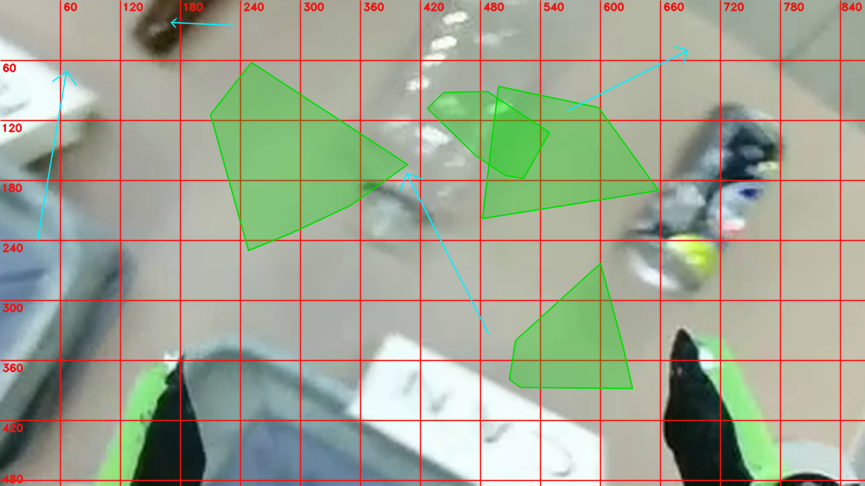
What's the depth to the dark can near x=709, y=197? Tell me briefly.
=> Somewhere near 48.1 centimeters.
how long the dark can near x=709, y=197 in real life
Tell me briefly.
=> close to 12.6 centimeters
